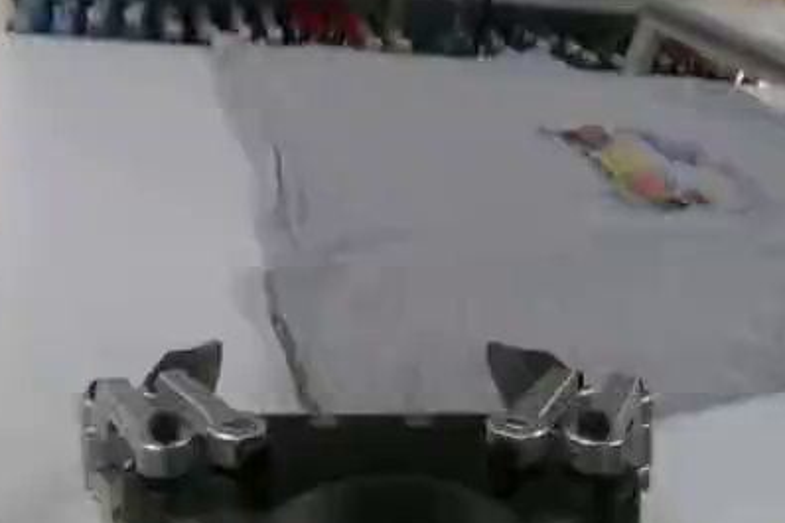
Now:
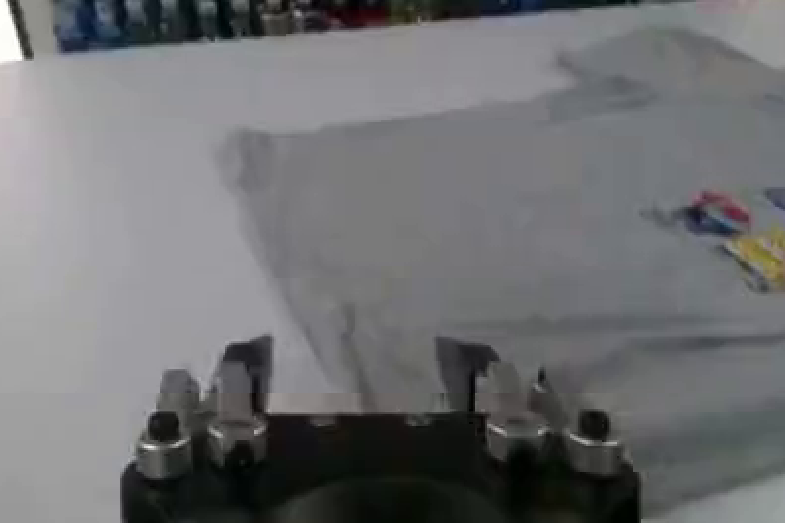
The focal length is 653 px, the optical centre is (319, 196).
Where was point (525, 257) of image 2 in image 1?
[482, 327]
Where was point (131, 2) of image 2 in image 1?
[93, 13]
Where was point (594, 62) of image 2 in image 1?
[575, 122]
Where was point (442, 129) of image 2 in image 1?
[399, 167]
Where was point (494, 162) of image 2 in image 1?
[454, 211]
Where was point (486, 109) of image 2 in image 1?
[451, 153]
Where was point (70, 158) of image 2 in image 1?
out of view
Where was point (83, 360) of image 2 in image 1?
out of view
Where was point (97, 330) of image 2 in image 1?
out of view
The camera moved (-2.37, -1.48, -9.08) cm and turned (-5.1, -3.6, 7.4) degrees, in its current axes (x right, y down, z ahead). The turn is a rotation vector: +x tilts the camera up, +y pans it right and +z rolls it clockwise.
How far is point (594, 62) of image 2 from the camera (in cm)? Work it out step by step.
Same point in image 1: (575, 122)
Lens distortion: small
Without the rotation = (575, 122) rotated by (5.1, 3.6, -7.4) degrees = (612, 23)
Shift in y = 23 - 62 = -39 px
Pixels from centre = 23 - 196 = -173 px
Depth = (focal length × move down - pixels from centre × move ahead) / shift = (653 × (-1.48) - (-173) × (-9.08)) / (-39) = (-966.44 - 1570.84) / (-39) = -2537.28 / (-39) = 65.1 cm
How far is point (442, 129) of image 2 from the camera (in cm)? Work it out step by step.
Same point in image 1: (399, 167)
Lens distortion: small
Without the rotation = (399, 167) rotated by (5.1, 3.6, -7.4) degrees = (434, 95)
Shift in y = 95 - 129 = -34 px
Pixels from centre = 95 - 196 = -101 px
Depth = (focal length × move down - pixels from centre × move ahead) / shift = (653 × (-1.48) - (-101) × (-9.08)) / (-34) = (-966.44 - 917.08) / (-34) = -1883.52 / (-34) = 55.4 cm
